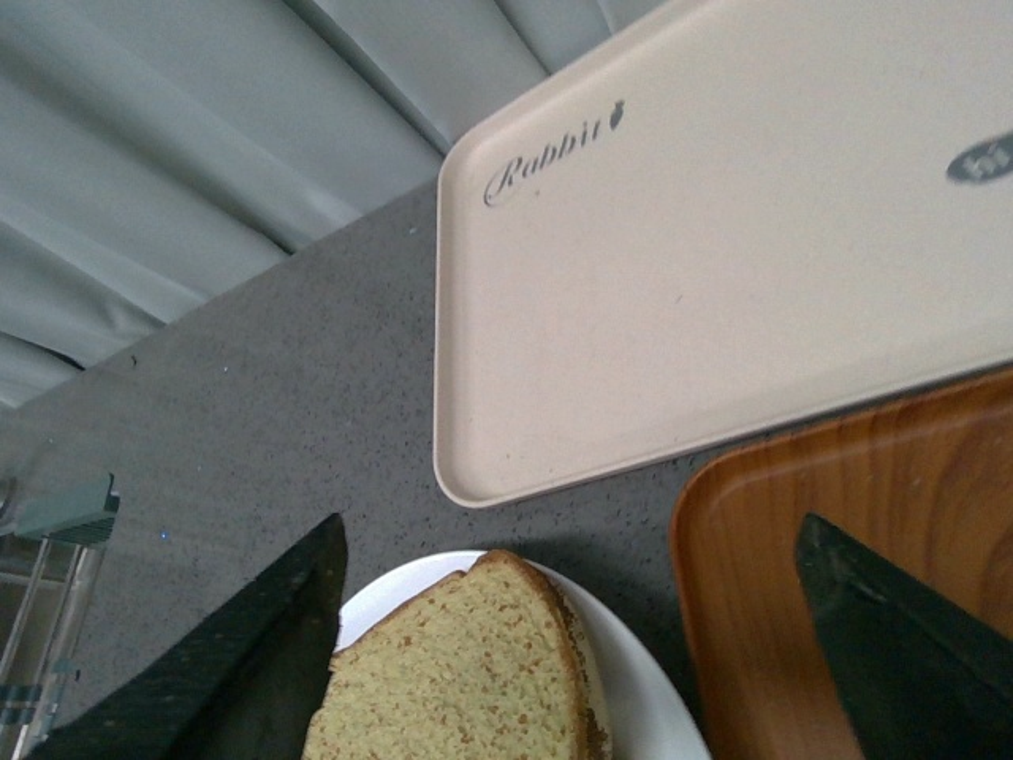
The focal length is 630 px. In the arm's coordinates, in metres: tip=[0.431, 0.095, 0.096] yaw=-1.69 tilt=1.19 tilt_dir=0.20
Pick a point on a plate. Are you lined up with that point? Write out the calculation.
Plate: pixel (652, 724)
Going straight down, the gripper lands at: (814, 656)
Error right in the picture: about -0.045 m
Error up in the picture: about -0.019 m
Picture right, in the arm's axes = (cos(yaw), sin(yaw)) = (cos(-1.69), sin(-1.69)) = (-0.119, -0.993)
Picture up, in the arm's axes = (-sin(yaw), cos(yaw)) = (0.993, -0.119)
Move = error right * picture right + error up * picture up = -0.045 * (-0.119, -0.993) + (-0.019) * (0.993, -0.119) = (-0.014, 0.047) m
Goal = tip + move = (0.431, 0.095) + (-0.014, 0.047) = (0.417, 0.142) m
Length of the move = sqrt((-0.014)^2 + 0.047^2) = 0.049 m
Lined up (within 0.02 m)? 0.049 >= 0.02, so no
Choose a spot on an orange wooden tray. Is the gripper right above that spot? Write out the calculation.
Orange wooden tray: pixel (912, 474)
Going straight down, the gripper lands at: (814, 656)
Error right in the picture: about 0.044 m
Error up in the picture: about 0.053 m
Picture right, in the arm's axes = (cos(yaw), sin(yaw)) = (cos(-1.69), sin(-1.69)) = (-0.119, -0.993)
Picture up, in the arm's axes = (-sin(yaw), cos(yaw)) = (0.993, -0.119)
Move = error right * picture right + error up * picture up = 0.044 * (-0.119, -0.993) + 0.053 * (0.993, -0.119) = (0.047, -0.050) m
Goal = tip + move = (0.431, 0.095) + (0.047, -0.050) = (0.478, 0.045) m
Length of the move = sqrt(0.047^2 + (-0.050)^2) = 0.069 m
Lined up (within 0.02 m)? 0.069 >= 0.02, so no
